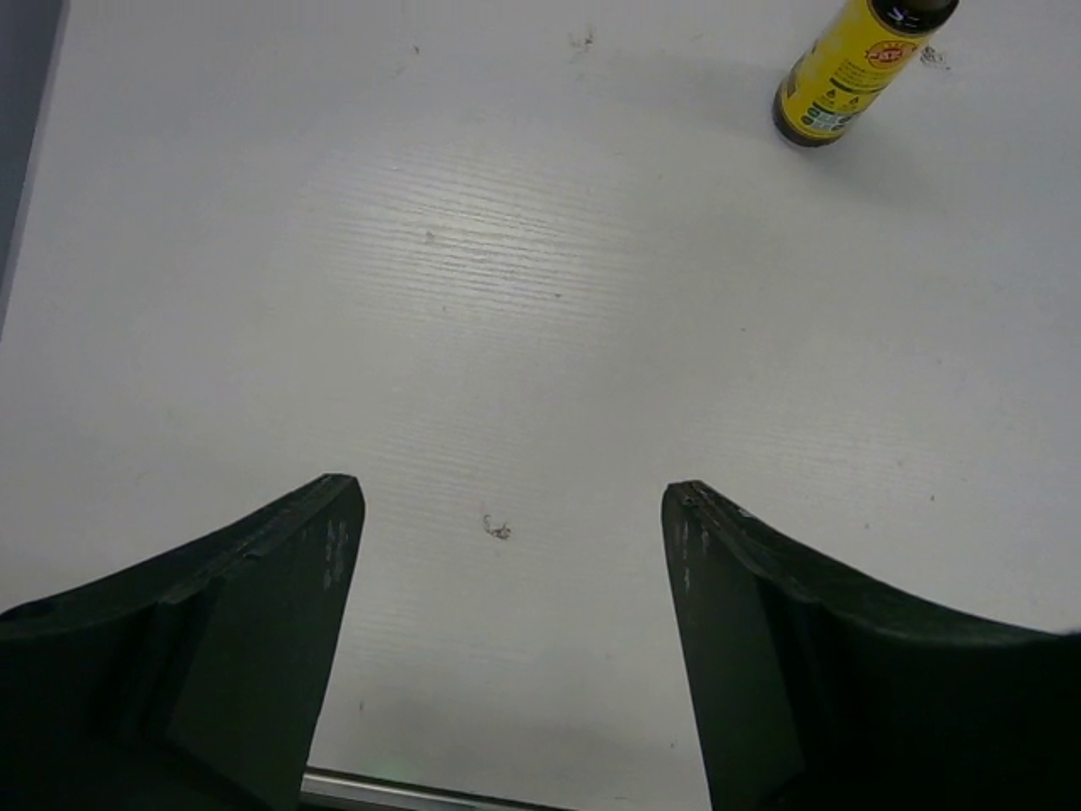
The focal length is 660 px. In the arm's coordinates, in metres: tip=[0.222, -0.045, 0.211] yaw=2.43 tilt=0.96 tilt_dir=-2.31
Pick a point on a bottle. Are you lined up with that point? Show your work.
Bottle: at (875, 34)
Going straight down, the gripper lands at: (510, 475)
Error right in the image ≈ 0.149 m
Error up in the image ≈ 0.184 m
Image right, in the arm's axes = (cos(yaw), sin(yaw)) = (cos(2.43), sin(2.43)) = (-0.757, 0.653)
Image up, in the arm's axes = (-sin(yaw), cos(yaw)) = (-0.653, -0.757)
Move = error right · image right + error up · image up = 0.149 · (-0.757, 0.653) + 0.184 · (-0.653, -0.757) = (-0.233, -0.042) m
Target = tip + move = (0.222, -0.045) + (-0.233, -0.042) = (-0.011, -0.087) m
Distance to move = √((-0.233)² + (-0.042)²) = 0.237 m
Lined up (within 0.02 m)? 0.237 ≥ 0.02, so no
